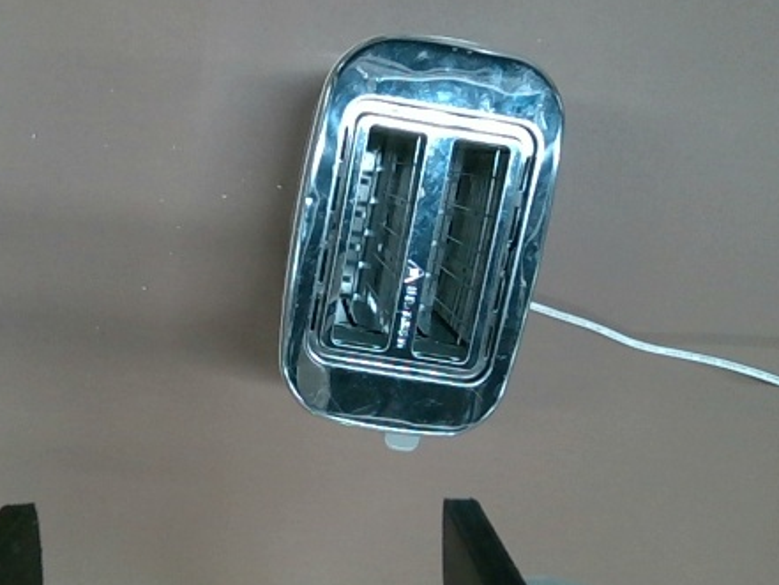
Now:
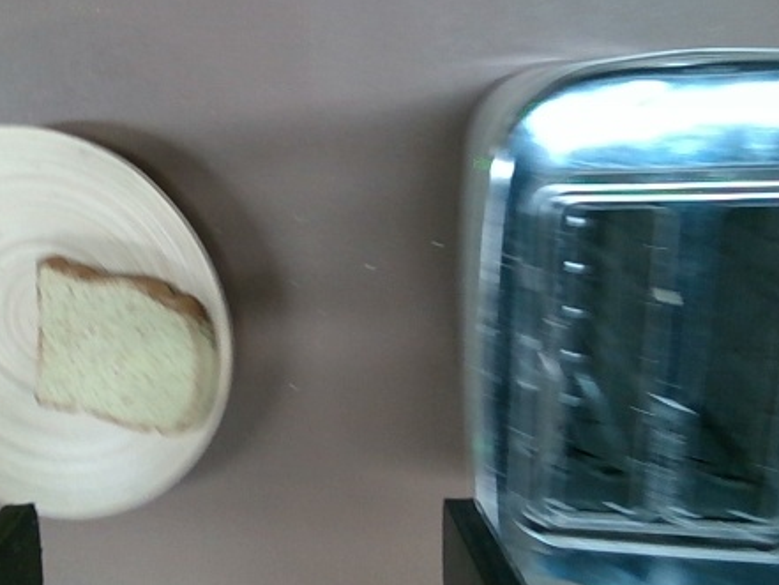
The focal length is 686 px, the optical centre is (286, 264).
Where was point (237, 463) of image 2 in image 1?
[82, 351]
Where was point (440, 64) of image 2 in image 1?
[304, 50]
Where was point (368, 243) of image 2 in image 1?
[226, 176]
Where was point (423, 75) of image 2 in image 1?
[290, 55]
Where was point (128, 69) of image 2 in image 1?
out of view
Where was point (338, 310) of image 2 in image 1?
[193, 227]
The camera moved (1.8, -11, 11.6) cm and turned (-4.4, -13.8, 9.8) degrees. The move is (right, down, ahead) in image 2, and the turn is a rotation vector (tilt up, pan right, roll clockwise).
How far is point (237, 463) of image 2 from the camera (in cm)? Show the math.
Same point in image 1: (82, 351)
Lens distortion: small
With the camera's turn undone = (82, 351) rotated by (4.4, 13.8, -9.8) degrees = (265, 314)
Shift in y = 314 − 463 = -149 px
Pixels from centre = 314 − 264 = 50 px
Depth = (focal length × move down − pixels from centre × move ahead) / shift = (686 × (-11) − 50 × 11.6) / (-149) = (-7546 − 580) / (-149) = -8126 / (-149) = 54.5 cm
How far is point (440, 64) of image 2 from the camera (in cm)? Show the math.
Same point in image 1: (304, 50)
Lens distortion: small
With the camera's turn undone = (304, 50) rotated by (4.4, 13.8, -9.8) degrees = (431, -31)
Shift in y = -31 − 64 = -95 px
Pixels from centre = -31 − 264 = -295 px
Depth = (focal length × move down − pixels from centre × move ahead) / shift = (686 × (-11) − (-295) × 11.6) / (-95) = (-7546 − (-3422)) / (-95) = -4124 / (-95) = 43.4 cm
